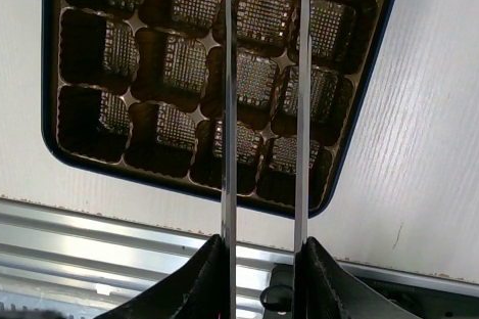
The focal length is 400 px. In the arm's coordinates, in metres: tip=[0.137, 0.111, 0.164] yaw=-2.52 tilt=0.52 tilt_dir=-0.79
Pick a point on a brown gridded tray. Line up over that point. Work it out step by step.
Brown gridded tray: pixel (134, 20)
Where the gripper would land: (285, 149)
Gap right in the image ≈ -0.083 m
Gap up in the image ≈ 0.082 m
Image right, in the arm's axes = (cos(yaw), sin(yaw)) = (cos(-2.52), sin(-2.52)) = (-0.813, -0.582)
Image up, in the arm's axes = (-sin(yaw), cos(yaw)) = (0.582, -0.813)
Move = gap right × image right + gap up × image up = -0.083 × (-0.813, -0.582) + 0.082 × (0.582, -0.813) = (0.115, -0.018) m
Target = tip + move = (0.137, 0.111) + (0.115, -0.018) = (0.252, 0.093) m
Distance to move = √(0.115² + (-0.018)²) = 0.116 m
Lined up before the move (within 0.02 m)? 0.116 ≥ 0.02, so no
